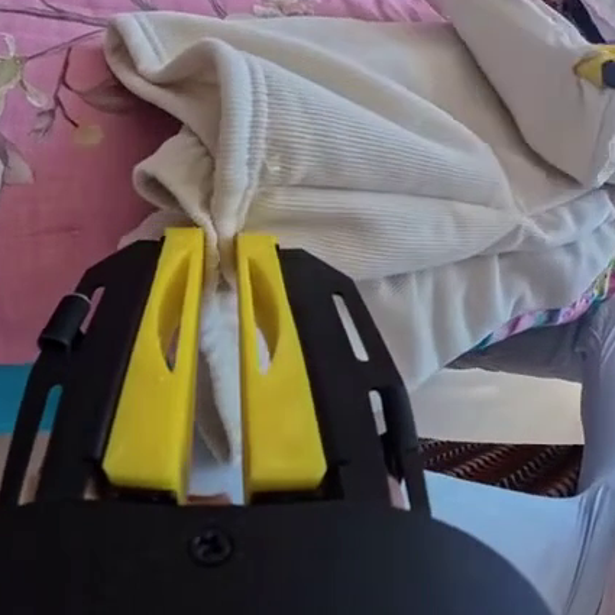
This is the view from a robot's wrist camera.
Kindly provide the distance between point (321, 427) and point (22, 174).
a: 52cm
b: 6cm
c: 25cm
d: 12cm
c

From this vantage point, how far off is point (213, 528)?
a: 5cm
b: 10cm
a

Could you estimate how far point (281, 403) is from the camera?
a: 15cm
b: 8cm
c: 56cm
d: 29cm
b

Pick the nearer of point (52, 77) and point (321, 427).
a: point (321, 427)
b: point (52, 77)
a

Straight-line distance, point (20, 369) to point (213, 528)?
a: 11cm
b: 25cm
b

